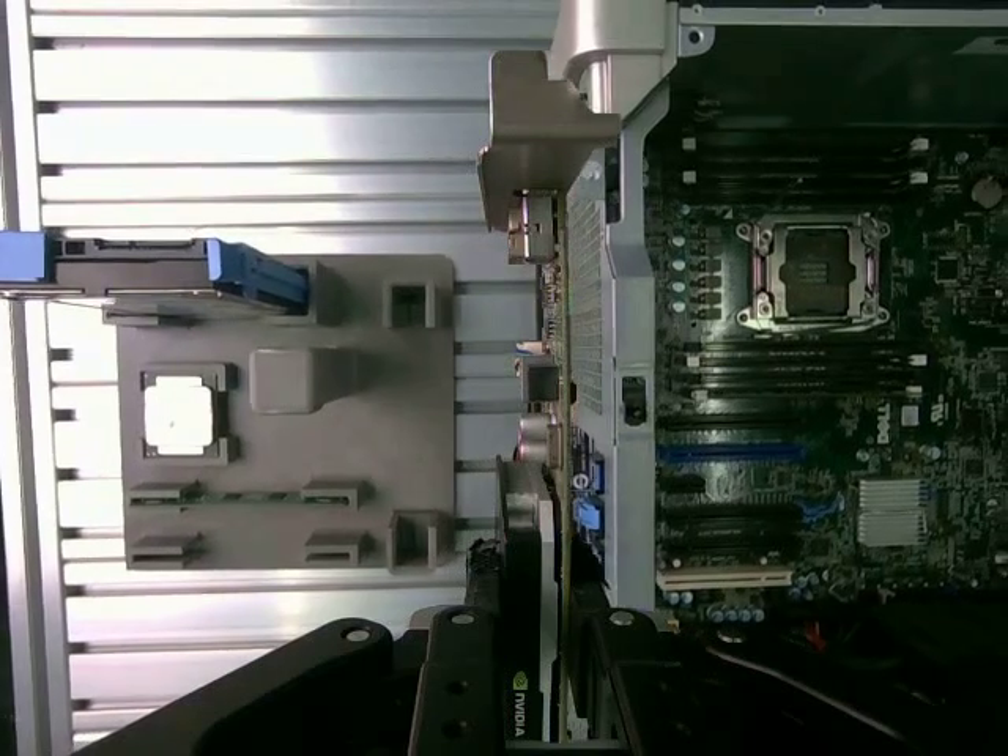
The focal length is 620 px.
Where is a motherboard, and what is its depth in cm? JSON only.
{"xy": [830, 266], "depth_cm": 39.9}
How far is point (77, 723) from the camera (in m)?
0.421
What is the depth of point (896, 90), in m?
0.334
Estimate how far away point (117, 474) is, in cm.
41.2
